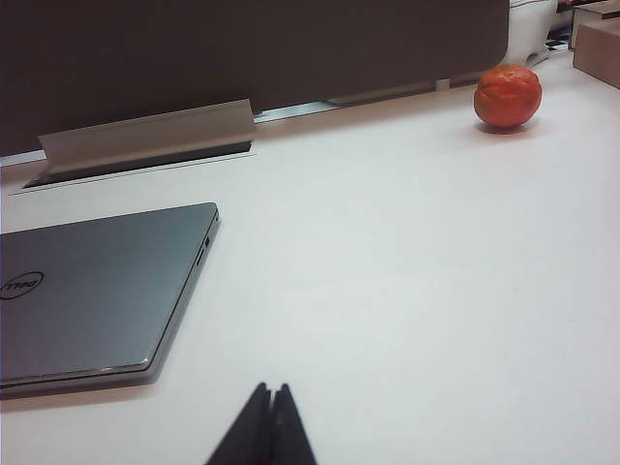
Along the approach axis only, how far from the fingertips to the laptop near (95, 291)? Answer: It's 0.224 m.
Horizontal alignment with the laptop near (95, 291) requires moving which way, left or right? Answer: From what I can see, left.
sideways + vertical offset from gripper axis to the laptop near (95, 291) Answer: You'd move 0.180 m left and 0.155 m down.
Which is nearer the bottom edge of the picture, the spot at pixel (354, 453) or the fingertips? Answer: The spot at pixel (354, 453) is nearer the bottom of the picture than the fingertips.
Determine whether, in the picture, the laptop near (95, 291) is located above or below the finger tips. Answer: The laptop near (95, 291) appears above the finger tips in the picture.
